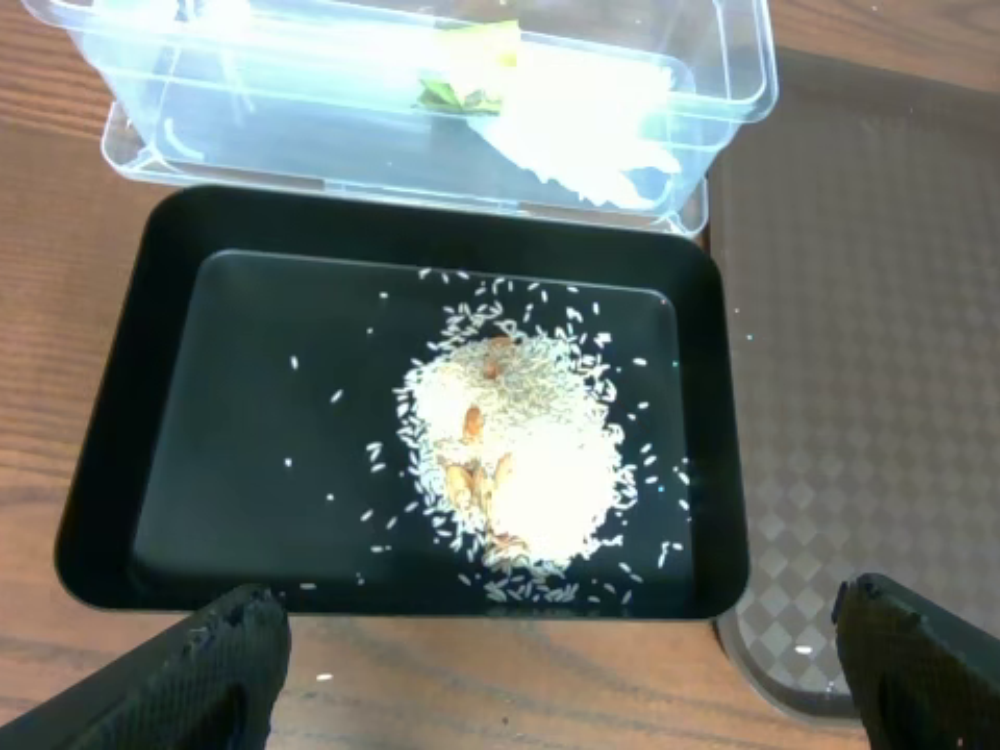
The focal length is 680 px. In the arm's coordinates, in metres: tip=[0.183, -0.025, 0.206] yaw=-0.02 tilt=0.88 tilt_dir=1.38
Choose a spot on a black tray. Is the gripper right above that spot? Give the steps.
Black tray: pixel (223, 448)
Spot straight below the gripper: (452, 651)
Gap right in the image ≈ -0.108 m
Gap up in the image ≈ 0.083 m
Image right, in the arm's axes = (cos(yaw), sin(yaw)) = (cos(-0.02), sin(-0.02)) = (1.000, -0.020)
Image up, in the arm's axes = (-sin(yaw), cos(yaw)) = (0.020, 1.000)
Move = gap right · image right + gap up · image up = -0.108 · (1.000, -0.020) + 0.083 · (0.020, 1.000) = (-0.106, 0.085) m
New position = tip + move = (0.183, -0.025) + (-0.106, 0.085) = (0.077, 0.060) m
Distance to move = √((-0.106)² + 0.085²) = 0.136 m
Lined up (within 0.02 m)? 0.136 ≥ 0.02, so no
